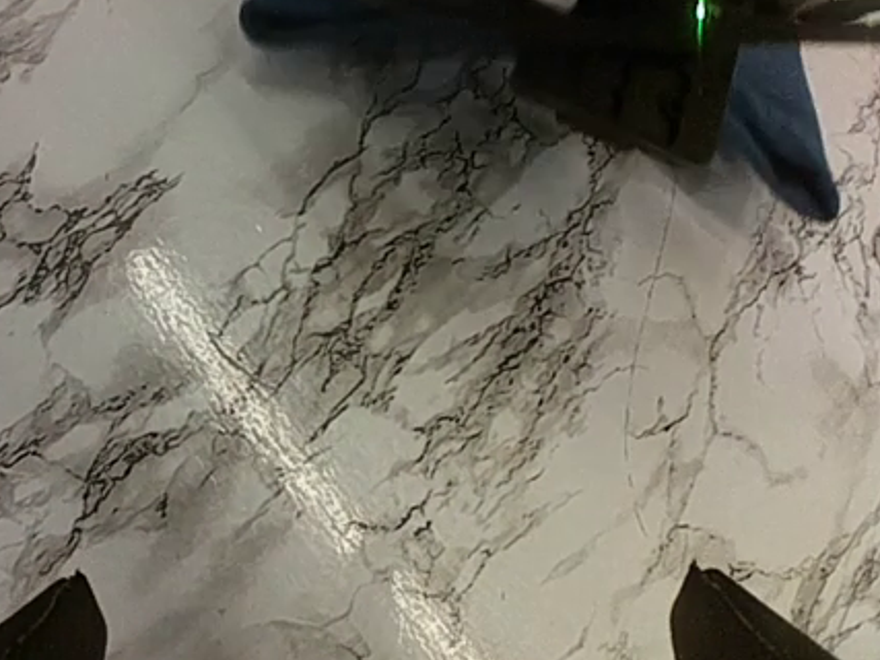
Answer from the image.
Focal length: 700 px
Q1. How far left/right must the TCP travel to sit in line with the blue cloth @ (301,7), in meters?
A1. Left by 0.033 m.

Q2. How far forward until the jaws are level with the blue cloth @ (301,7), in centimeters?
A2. 21.1 cm.

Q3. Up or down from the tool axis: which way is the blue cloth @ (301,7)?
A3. Up.

